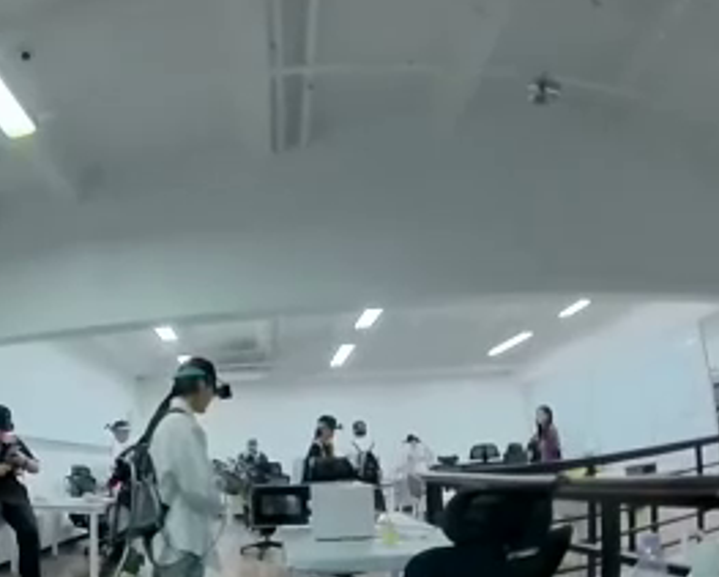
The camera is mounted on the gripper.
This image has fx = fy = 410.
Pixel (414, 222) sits 124.4 inches from the camera.
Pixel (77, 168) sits 104.8 inches from the camera.
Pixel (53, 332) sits 92.5 inches from the camera.
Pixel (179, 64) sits 90.8 inches from the camera.
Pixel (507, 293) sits 123.9 inches from the camera.
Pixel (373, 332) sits 215.1 inches from the camera.
